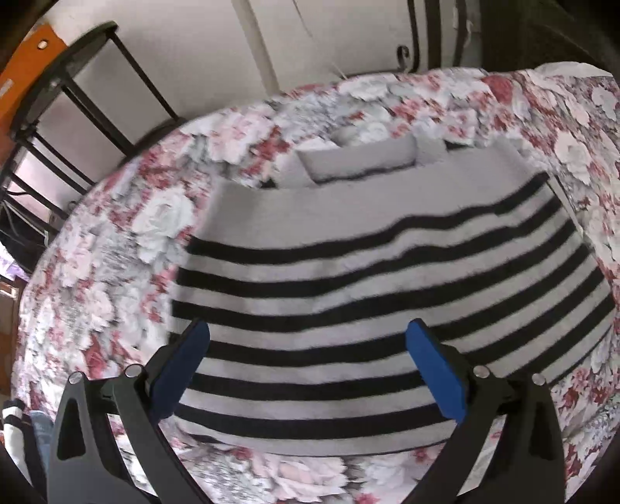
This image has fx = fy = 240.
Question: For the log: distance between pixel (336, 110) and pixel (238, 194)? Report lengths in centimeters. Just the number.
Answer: 15.0

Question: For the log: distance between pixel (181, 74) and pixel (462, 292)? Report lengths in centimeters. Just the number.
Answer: 76.6

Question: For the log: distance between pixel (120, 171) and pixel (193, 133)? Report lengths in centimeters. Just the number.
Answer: 14.3

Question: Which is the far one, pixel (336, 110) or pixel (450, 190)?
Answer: pixel (336, 110)

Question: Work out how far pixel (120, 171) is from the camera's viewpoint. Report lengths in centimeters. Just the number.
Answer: 27.8

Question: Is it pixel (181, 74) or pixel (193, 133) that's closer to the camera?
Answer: pixel (193, 133)

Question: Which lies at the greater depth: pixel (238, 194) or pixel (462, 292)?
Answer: pixel (238, 194)

